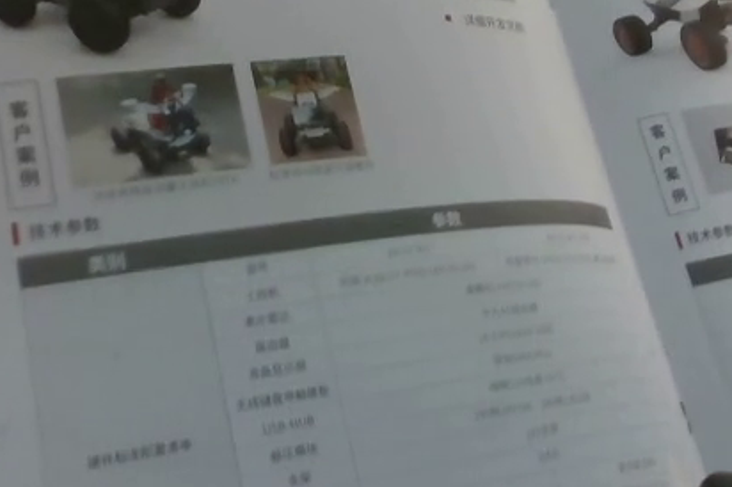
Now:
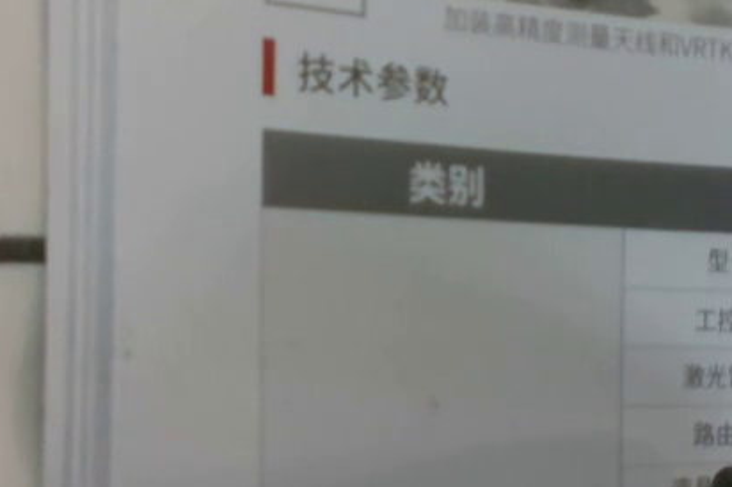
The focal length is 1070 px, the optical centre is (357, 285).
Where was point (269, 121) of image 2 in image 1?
[19, 254]
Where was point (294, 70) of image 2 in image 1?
[27, 232]
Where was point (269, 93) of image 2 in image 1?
[17, 243]
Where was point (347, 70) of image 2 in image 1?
[51, 226]
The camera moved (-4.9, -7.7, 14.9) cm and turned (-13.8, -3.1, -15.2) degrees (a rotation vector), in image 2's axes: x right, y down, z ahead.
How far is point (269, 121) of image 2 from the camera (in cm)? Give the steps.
Same point in image 1: (19, 254)
Lens distortion: small
With the camera's turn undone = (19, 254) rotated by (13.8, 3.1, 15.2) degrees = (122, -90)
Parallax in y = -90 - 121 = -211 px
Pixels from centre = -90 - 285 = -375 px
Depth = (focal length * move down - pixels from centre * move ahead) / parallax = (1070 * (-7.7) - (-375) * 14.9) / (-211) = (-8239 - (-5587.5)) / (-211) = -2651.5 / (-211) = 12.6 cm
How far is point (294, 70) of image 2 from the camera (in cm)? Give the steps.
Same point in image 1: (27, 232)
Lens distortion: small
With the camera's turn undone = (27, 232) rotated by (13.8, 3.1, 15.2) degrees = (135, -111)
Parallax in y = -111 - 70 = -181 px
Pixels from centre = -111 - 285 = -396 px
Depth = (focal length * move down - pixels from centre * move ahead) / parallax = (1070 * (-7.7) - (-396) * 14.9) / (-181) = (-8239 - (-5900.4)) / (-181) = -2338.6 / (-181) = 12.9 cm
